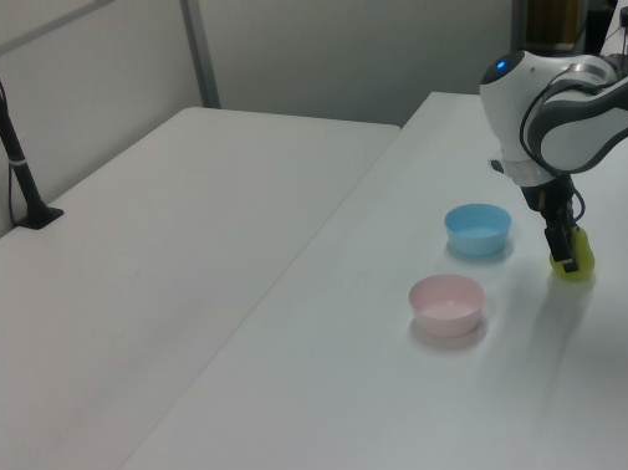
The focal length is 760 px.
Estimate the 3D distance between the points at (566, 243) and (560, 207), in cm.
5.5
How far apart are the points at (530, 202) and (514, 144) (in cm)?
11.0
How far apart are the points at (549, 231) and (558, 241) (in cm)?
2.3
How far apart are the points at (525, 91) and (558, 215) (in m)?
0.210
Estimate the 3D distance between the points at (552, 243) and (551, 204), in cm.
5.7
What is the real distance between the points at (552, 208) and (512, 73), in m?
0.222
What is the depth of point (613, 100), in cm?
90.0
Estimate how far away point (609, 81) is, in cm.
99.4
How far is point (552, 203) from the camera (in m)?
1.126
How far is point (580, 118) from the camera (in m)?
0.922
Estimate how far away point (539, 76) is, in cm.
100.8
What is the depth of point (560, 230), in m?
1.120
